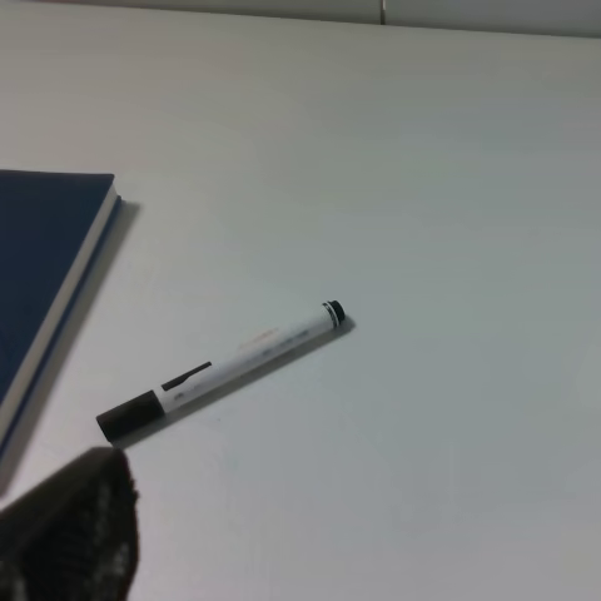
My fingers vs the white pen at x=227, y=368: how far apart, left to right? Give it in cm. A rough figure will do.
left 10
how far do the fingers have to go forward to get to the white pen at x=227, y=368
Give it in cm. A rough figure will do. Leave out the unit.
27
